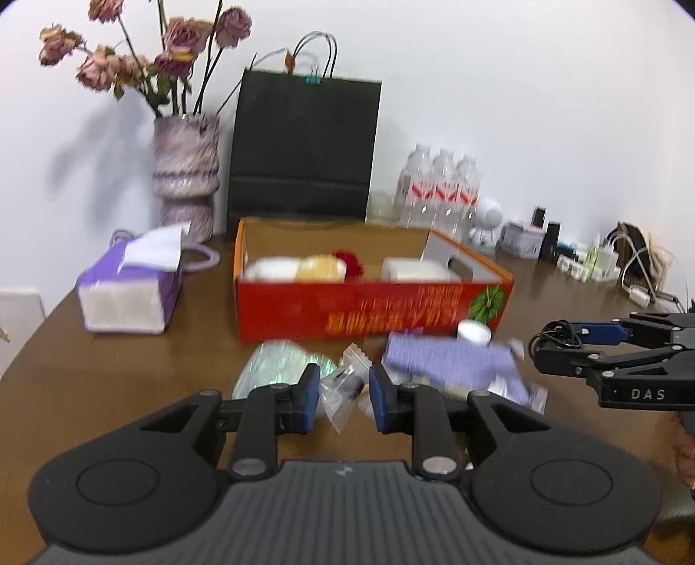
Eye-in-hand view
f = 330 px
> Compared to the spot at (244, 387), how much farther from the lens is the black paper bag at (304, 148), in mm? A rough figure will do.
Roughly 317mm
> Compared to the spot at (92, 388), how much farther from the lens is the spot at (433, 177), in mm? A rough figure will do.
Roughly 453mm
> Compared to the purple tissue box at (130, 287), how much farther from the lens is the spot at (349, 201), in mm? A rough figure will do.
Roughly 308mm
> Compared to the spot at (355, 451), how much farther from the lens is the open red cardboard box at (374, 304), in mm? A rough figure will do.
Roughly 110mm
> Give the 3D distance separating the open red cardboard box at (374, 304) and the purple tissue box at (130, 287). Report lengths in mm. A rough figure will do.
Roughly 247mm
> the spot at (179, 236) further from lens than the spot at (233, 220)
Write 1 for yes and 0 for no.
0
